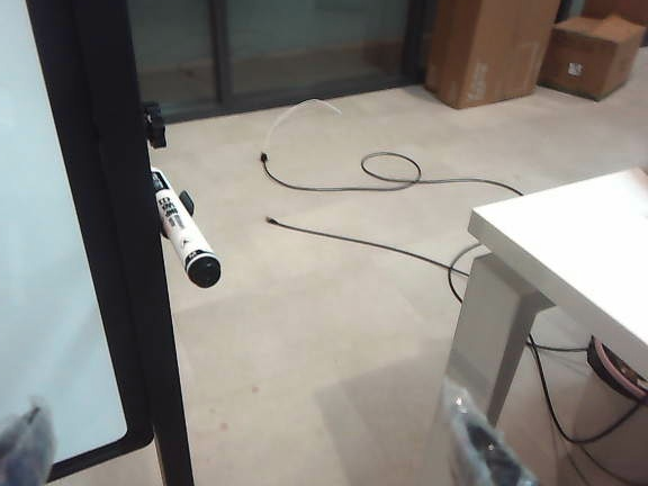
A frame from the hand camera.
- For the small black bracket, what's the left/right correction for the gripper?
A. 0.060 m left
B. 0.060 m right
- A. 0.060 m left
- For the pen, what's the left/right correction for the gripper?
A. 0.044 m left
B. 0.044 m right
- A. 0.044 m left
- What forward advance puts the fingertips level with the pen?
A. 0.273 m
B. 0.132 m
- B. 0.132 m
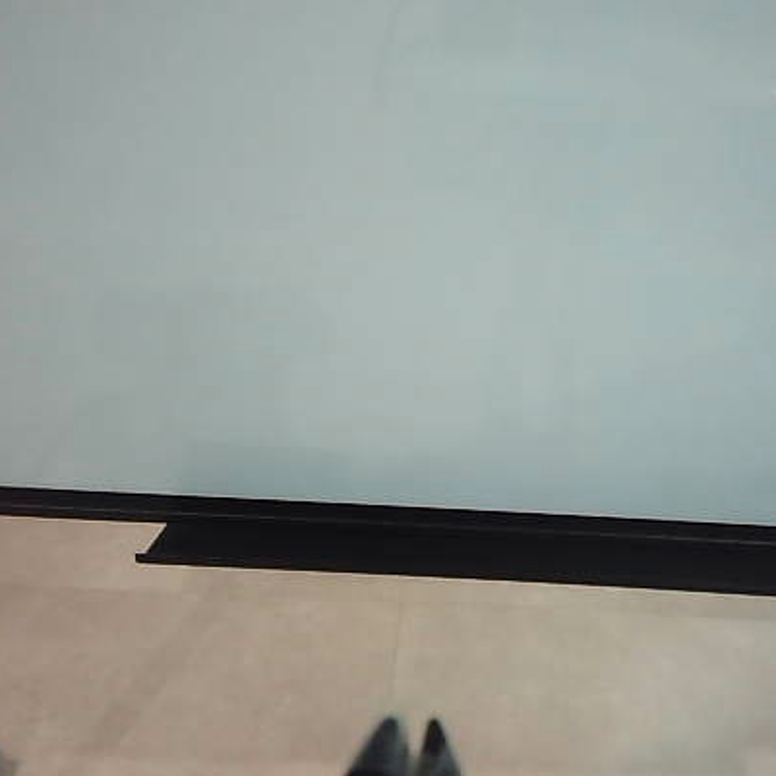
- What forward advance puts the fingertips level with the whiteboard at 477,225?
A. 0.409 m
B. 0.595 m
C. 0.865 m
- A. 0.409 m
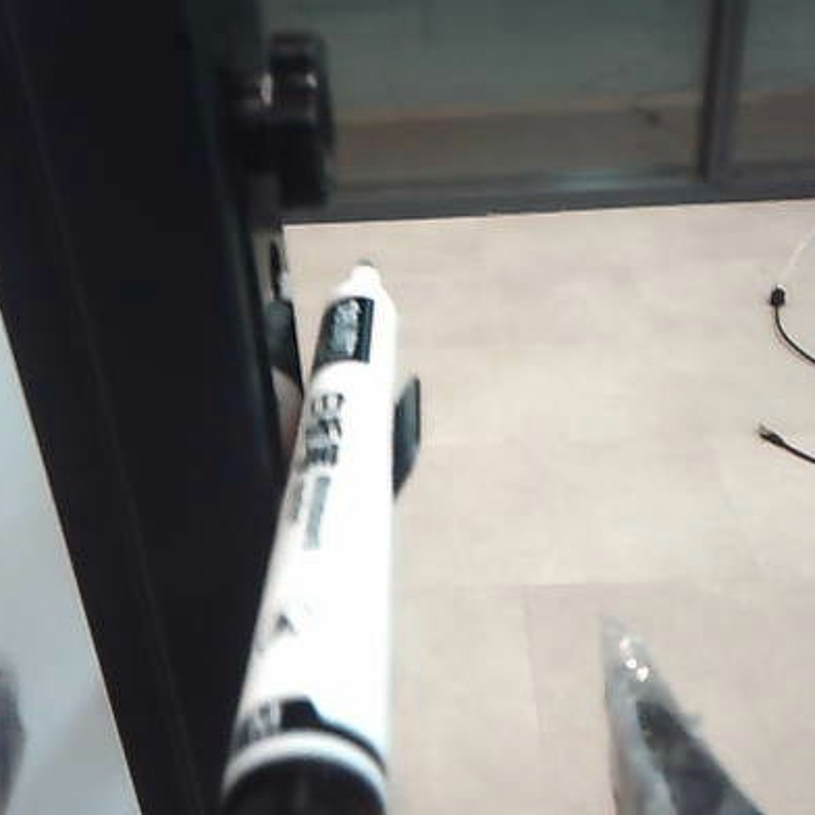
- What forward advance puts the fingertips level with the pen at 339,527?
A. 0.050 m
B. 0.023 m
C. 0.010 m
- B. 0.023 m
